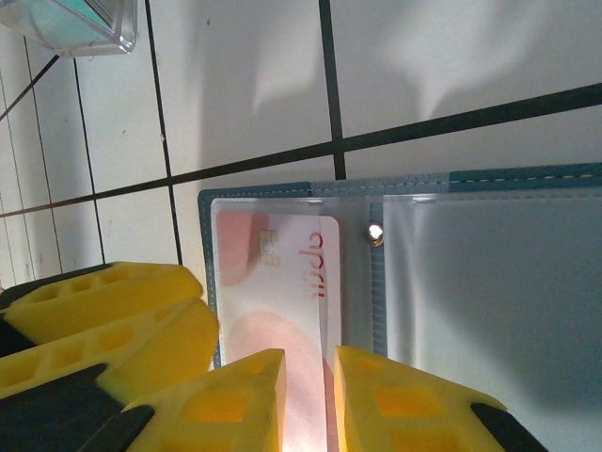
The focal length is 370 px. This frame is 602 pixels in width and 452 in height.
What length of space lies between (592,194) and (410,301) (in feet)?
0.158

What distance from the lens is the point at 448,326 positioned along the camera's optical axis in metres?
0.095

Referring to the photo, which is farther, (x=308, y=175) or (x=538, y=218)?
(x=308, y=175)

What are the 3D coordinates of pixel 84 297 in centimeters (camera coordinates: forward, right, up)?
(12.8, -7.5, -2.3)

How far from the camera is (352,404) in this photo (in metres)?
0.064

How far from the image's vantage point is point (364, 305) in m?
0.107

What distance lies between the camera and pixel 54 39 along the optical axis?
8.15 inches

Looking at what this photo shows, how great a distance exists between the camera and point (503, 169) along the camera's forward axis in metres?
0.081

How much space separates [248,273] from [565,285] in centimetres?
9.3

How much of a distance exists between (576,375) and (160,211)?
0.174 meters

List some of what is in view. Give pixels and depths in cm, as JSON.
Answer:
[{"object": "salmon-red plastic credit card", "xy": [282, 254], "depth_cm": 12.1}]

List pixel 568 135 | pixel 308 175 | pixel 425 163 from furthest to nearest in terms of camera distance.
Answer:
pixel 308 175 → pixel 425 163 → pixel 568 135

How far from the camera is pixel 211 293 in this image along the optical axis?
0.160 m

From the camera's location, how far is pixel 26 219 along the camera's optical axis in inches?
14.66

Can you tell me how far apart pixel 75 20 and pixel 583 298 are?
0.726 feet

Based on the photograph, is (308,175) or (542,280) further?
(308,175)

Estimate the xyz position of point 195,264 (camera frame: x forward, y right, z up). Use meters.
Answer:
(0.172, -0.049, -0.016)

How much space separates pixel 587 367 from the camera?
0.075 meters
